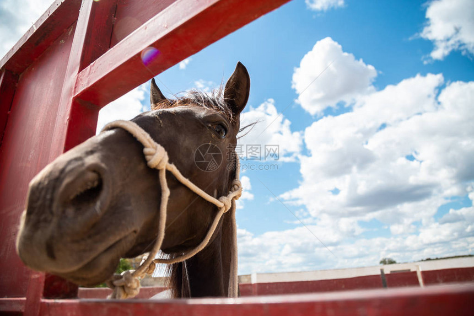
Let me know the depth of the halter knot at pixel (124,285). Report lengths in centimeters. Reply in plain English. -> It's 65.4 centimetres away.
Let me know the depth of the brown horse at pixel (129,196). Report lengths in centimeters. Reply in plain English. -> It's 63.9 centimetres away.
Let me know the depth of the surface at (160,194). Report lengths in centimeters. Reply in plain English. -> It's 71.6 centimetres away.
